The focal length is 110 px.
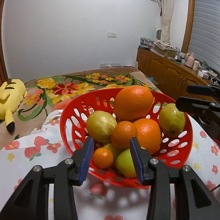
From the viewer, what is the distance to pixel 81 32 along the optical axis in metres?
1.424

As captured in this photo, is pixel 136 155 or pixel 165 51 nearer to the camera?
pixel 136 155

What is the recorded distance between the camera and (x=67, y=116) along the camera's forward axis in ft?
0.579

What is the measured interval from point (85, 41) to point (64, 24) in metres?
0.493

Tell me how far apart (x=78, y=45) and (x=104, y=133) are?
1842 mm

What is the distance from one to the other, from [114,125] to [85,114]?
78mm

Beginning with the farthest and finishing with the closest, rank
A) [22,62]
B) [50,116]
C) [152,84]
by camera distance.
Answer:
1. [22,62]
2. [152,84]
3. [50,116]

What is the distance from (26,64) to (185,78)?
2.440 m

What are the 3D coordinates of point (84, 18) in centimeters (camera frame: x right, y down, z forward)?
(-41.1, -145.3, 126.7)

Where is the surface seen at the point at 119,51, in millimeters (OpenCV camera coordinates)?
(186, -1108, 1899)

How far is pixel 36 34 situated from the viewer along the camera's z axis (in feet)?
3.704

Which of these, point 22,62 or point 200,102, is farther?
point 22,62

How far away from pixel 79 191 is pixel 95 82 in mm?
997

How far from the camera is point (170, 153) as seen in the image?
18.4 centimetres

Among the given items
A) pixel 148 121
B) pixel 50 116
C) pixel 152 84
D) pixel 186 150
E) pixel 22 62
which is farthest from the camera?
pixel 22 62

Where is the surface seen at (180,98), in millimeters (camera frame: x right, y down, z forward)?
(84, -14, 112)

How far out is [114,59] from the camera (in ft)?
6.470

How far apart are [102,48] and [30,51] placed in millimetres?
1254

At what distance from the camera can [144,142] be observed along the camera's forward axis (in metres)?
0.181

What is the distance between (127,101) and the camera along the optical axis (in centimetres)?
21.9

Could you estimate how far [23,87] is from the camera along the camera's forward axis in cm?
70.9

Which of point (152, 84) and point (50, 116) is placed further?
point (152, 84)

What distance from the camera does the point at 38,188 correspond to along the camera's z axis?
0.044 m
